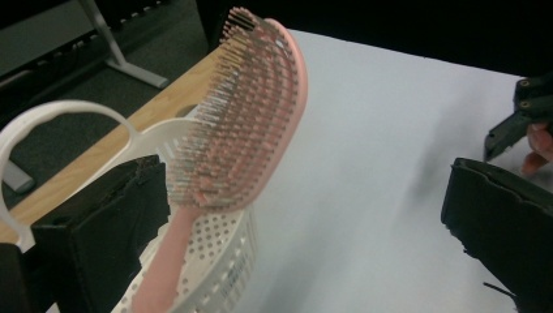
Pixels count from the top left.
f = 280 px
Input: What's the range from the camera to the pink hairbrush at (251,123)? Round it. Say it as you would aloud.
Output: Sixteen centimetres.
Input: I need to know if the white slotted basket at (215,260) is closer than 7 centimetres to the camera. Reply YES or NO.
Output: NO.
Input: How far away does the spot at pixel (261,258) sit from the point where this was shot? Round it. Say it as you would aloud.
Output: Twenty-five centimetres.
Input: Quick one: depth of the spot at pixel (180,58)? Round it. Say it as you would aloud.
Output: One hundred seventy-three centimetres.
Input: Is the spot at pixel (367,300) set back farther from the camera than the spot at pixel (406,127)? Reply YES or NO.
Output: NO.
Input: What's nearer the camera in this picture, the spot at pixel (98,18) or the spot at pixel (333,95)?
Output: The spot at pixel (333,95).
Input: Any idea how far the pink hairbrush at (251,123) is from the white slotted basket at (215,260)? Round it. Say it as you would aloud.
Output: Eight centimetres.
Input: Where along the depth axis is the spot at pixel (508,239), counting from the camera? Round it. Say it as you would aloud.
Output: Seven centimetres.
